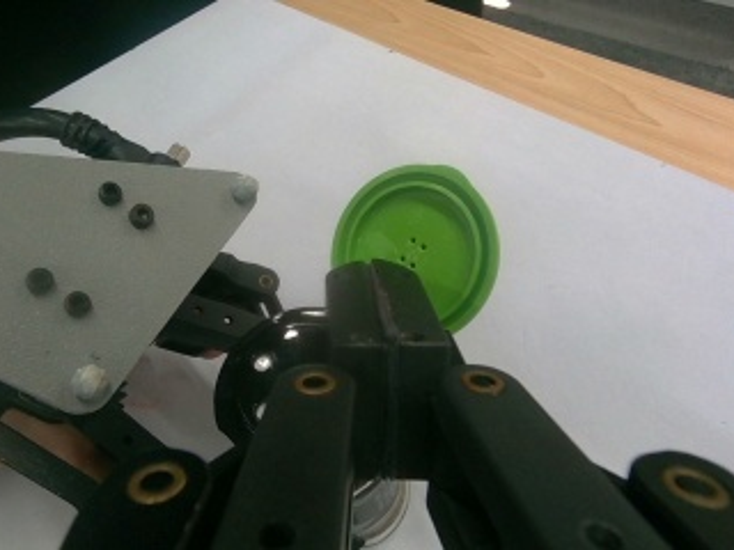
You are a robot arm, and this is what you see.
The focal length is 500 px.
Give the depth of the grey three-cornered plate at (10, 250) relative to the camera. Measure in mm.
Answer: Depth: 78 millimeters.
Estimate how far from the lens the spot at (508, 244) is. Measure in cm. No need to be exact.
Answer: The spot at (508, 244) sits about 25 centimeters away.
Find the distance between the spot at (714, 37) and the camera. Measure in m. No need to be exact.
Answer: Roughly 1.31 meters.
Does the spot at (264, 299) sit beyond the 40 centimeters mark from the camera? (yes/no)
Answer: no
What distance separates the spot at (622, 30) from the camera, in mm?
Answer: Depth: 1378 millimeters.
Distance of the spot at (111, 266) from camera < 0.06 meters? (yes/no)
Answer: no
